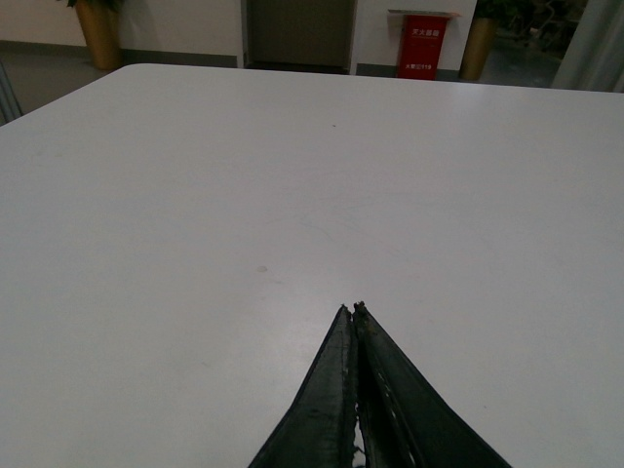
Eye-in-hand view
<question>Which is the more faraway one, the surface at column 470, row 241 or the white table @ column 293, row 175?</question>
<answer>white table @ column 293, row 175</answer>
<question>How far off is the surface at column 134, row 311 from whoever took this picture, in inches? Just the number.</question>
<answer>7.4</answer>
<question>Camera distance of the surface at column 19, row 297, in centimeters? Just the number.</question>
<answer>19.2</answer>
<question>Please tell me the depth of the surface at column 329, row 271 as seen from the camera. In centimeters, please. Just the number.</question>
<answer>21.7</answer>
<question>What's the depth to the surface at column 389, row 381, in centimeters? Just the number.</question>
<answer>7.3</answer>
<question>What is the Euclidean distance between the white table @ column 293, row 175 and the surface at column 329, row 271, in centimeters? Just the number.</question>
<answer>12.0</answer>
